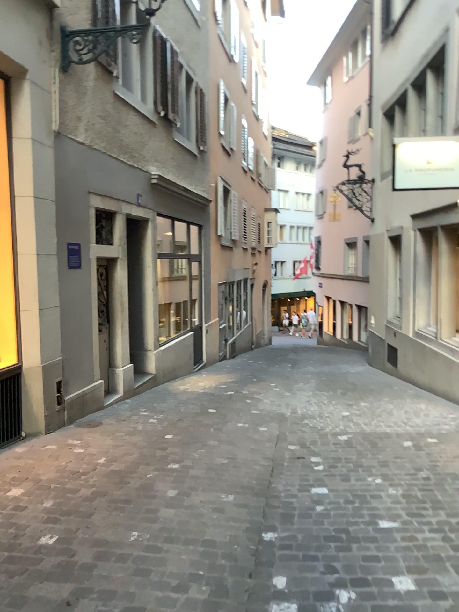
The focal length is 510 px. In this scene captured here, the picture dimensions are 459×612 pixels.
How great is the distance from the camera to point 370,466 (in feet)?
13.1

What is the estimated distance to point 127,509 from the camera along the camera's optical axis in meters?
3.14

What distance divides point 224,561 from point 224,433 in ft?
7.91

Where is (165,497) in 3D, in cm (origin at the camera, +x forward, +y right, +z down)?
(334, -42, 131)

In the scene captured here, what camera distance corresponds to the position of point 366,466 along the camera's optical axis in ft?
13.1

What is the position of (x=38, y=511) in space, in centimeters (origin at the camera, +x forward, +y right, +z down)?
(308, -116, 129)

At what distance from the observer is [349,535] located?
113 inches

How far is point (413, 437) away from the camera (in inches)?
187

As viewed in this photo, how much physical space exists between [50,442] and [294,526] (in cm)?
248

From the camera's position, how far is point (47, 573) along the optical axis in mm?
2414

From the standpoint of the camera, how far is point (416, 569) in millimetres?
2500

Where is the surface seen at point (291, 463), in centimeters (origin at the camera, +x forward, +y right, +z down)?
(411, 51, 133)

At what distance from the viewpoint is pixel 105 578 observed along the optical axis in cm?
238

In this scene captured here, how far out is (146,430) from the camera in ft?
16.2
